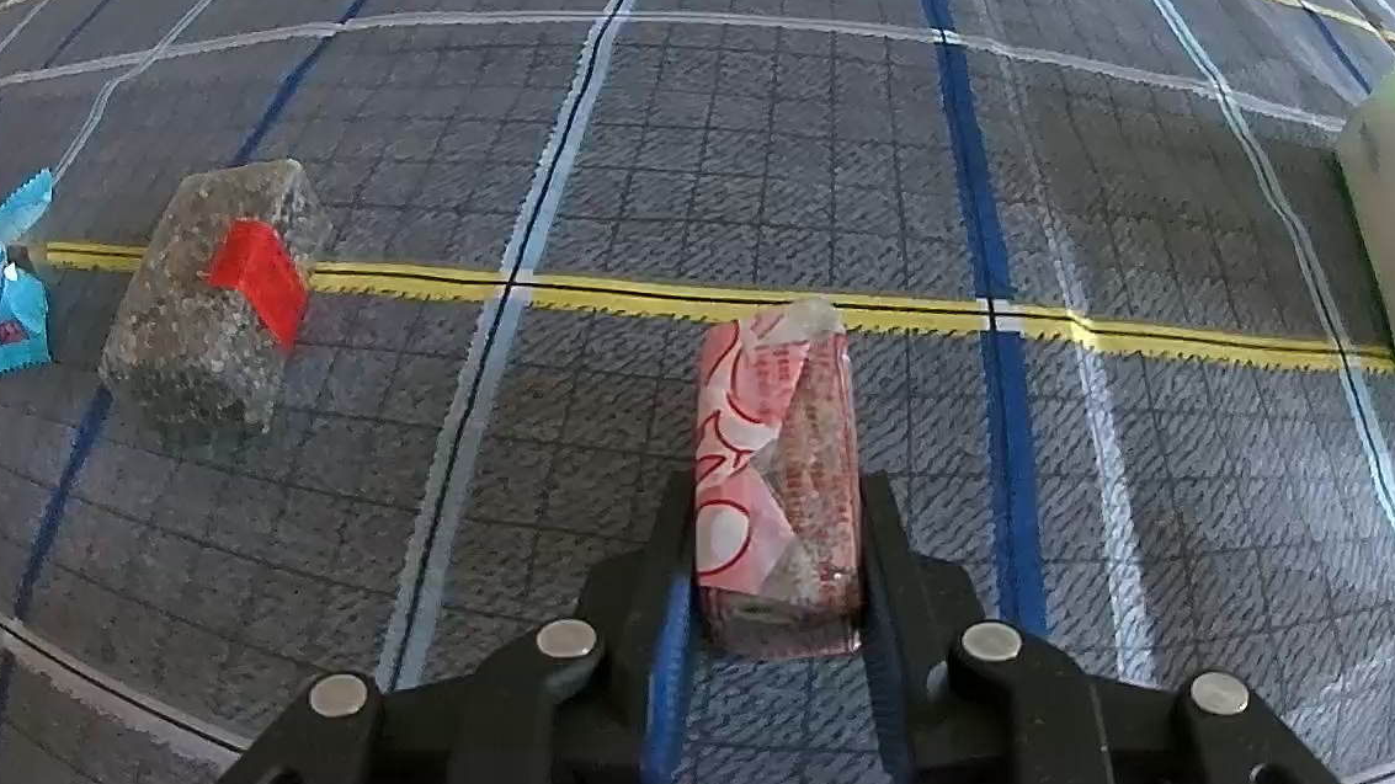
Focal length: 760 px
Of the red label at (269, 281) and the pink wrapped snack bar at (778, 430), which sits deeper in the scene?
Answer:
The red label sits farther back.
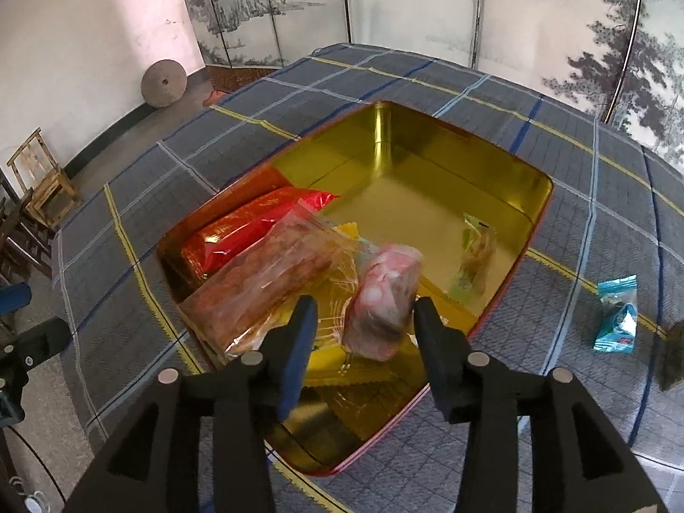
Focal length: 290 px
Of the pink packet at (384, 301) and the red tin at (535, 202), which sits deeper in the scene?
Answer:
The red tin sits farther back.
